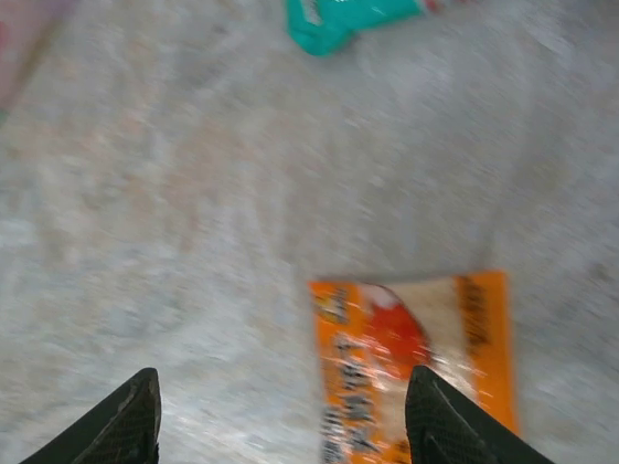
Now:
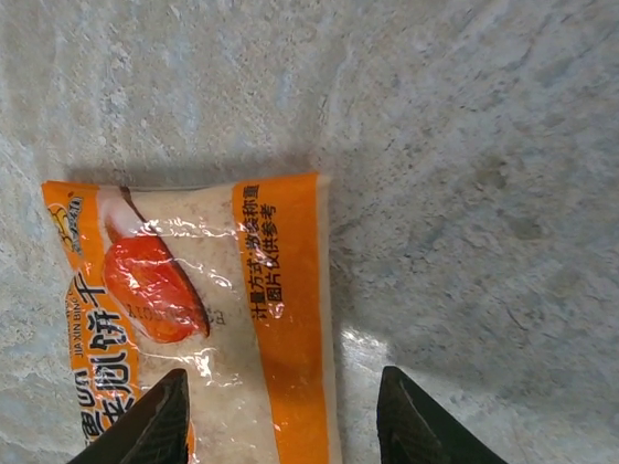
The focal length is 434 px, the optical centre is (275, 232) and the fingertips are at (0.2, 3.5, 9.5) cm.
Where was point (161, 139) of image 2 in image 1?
[389, 258]
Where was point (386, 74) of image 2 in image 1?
[529, 223]
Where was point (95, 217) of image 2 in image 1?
[357, 299]
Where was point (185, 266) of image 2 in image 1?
[424, 323]
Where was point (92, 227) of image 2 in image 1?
[355, 305]
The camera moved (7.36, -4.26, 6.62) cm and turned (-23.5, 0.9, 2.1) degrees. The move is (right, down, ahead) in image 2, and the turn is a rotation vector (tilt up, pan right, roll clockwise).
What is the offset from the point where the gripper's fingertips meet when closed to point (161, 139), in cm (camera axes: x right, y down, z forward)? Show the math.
In image 1: (389, 258)
Lens distortion: small
With the camera's turn undone = (389, 258) rotated by (23.5, -0.9, -2.1) degrees = (386, 69)
Shift in x = 386 - 161 = 225 px
Pixels from centre = 386 - 275 = 111 px
Depth = (focal length * move right - pixels from centre * move ahead) / shift = (434 * 7.36 - 111 * 6.62) / 225 = (3194.24 - 734.82) / 225 = 2459.42 / 225 = 10.9 cm
Right of the camera = (x - centre x) * depth / focal length = (161 - 275) * 10.9 / 434 = -2.9 cm
Down from the camera = (y - centre y) * depth / focal length = (139 - 232) * 10.9 / 434 = -2.3 cm
Offset = (right, down, depth) - fingertips = (-2.9, -2.3, 10.9) - (0.2, 3.5, 9.5) = (-3.1, -5.8, 1.4) cm
Between the fingers? no
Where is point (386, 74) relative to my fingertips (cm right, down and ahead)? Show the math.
In image 1: (529, 223)
Lens distortion: small
With the camera's turn undone = (529, 223) rotated by (23.5, -0.9, -2.1) degrees = (542, 23)
Shift in x = 542 - 386 = 156 px
Pixels from centre = 542 - 275 = 267 px
Depth = (focal length * move right - pixels from centre * move ahead) / shift = (434 * 7.36 - 267 * 6.62) / 156 = (3194.24 - 1767.54) / 156 = 1426.7 / 156 = 9.1 cm
Right of the camera = (x - centre x) * depth / focal length = (386 - 275) * 9.1 / 434 = 2.3 cm
Down from the camera = (y - centre y) * depth / focal length = (74 - 232) * 9.1 / 434 = -3.3 cm
Offset = (right, down, depth) - fingertips = (2.3, -3.3, 9.1) - (0.2, 3.5, 9.5) = (2.1, -6.8, -0.4) cm
Between the fingers? no
